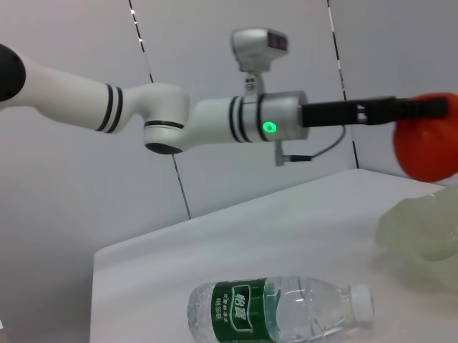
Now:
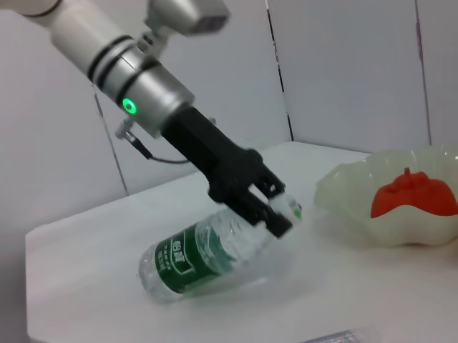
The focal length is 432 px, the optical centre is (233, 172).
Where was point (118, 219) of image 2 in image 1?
[179, 242]
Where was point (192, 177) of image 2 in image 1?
[252, 203]
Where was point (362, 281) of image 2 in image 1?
[424, 328]
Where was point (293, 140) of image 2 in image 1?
[358, 167]
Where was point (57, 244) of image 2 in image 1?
[121, 265]
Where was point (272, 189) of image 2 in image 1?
moved
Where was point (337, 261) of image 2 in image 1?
[397, 303]
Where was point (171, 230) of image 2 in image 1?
[228, 257]
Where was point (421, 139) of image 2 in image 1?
out of view
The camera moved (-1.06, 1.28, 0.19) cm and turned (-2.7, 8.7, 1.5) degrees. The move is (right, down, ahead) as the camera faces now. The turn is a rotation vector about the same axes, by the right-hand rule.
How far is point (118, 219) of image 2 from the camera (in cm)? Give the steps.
In image 1: (179, 242)
Lens distortion: small
Without the rotation = (179, 242) rotated by (2.7, -8.7, -1.5) degrees = (113, 225)
Shift in y = 225 - 219 = 6 px, too small to triangulate
Depth by eye ≈ 75.7 cm
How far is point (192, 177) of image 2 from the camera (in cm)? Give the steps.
In image 1: (252, 203)
Lens distortion: small
Without the rotation = (252, 203) rotated by (2.7, -8.7, -1.5) degrees = (187, 183)
Shift in y = 183 - 177 = 6 px, too small to triangulate
Depth by eye ≈ 91.2 cm
